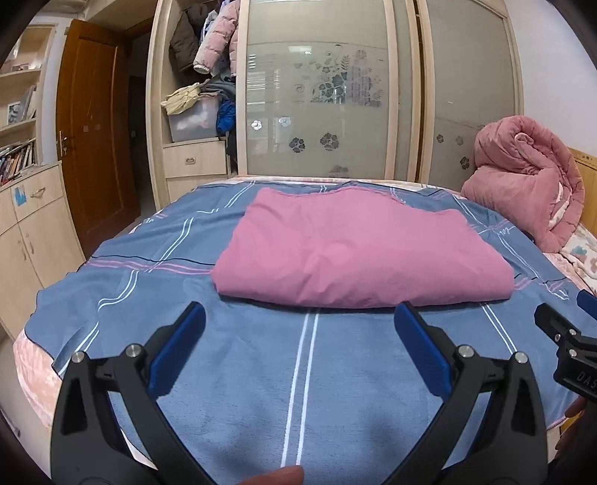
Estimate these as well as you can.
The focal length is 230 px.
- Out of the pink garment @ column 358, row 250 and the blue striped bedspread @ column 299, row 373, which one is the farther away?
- the pink garment
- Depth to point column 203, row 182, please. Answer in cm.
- 124.3cm
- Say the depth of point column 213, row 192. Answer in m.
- 0.826m
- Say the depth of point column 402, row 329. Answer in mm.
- 104mm
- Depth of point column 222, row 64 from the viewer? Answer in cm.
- 104.1cm
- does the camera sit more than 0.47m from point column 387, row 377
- no
